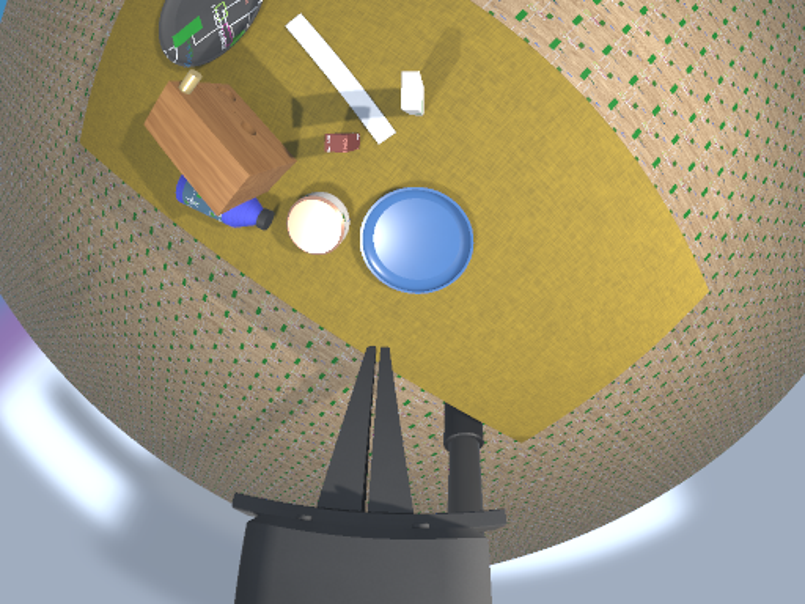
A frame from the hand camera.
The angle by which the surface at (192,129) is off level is 0°.
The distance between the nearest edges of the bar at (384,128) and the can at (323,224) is 9.3 cm.
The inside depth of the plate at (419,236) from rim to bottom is 1.1 cm.
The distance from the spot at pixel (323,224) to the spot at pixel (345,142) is 12.0 cm.
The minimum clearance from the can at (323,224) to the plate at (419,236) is 1.8 cm.
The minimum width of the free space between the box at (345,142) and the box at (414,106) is 6.9 cm.
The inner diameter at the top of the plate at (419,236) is 14.9 cm.
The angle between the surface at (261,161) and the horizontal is 90°.
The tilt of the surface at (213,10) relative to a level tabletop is 0°.
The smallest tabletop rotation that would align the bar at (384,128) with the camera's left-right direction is 56°.
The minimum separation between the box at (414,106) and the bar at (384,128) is 2.9 cm.
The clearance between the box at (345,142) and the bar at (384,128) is 1.1 cm.
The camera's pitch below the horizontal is 59°.
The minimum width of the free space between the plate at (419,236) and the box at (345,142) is 7.1 cm.
